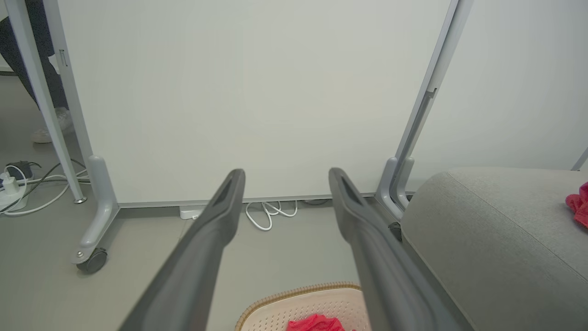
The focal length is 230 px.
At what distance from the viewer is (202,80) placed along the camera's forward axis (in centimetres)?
57.6

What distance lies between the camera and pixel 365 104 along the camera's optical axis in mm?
718

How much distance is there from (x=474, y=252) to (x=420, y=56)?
0.557 metres

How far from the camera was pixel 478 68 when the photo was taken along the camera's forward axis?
28.86 inches

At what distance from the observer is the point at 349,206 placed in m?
0.079

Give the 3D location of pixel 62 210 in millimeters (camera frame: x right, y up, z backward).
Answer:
(-792, -178, -727)

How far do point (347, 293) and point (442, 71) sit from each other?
28.50 inches

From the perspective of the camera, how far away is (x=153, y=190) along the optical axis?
2.278 feet

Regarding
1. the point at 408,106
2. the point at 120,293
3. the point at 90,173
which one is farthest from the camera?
the point at 408,106

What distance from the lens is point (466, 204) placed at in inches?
19.50

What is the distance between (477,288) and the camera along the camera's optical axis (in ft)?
1.432

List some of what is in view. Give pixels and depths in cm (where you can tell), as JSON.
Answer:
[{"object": "jersey", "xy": [315, 323]}, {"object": "basket", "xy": [275, 305], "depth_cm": 42.0}]

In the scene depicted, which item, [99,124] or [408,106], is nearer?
[99,124]

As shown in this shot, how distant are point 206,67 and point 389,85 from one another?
1.769ft

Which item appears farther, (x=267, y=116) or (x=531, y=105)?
(x=531, y=105)

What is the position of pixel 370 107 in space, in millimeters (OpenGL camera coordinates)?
(246, 165, -727)

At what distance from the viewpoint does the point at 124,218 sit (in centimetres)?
73.8

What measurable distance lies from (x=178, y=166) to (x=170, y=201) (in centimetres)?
14.0
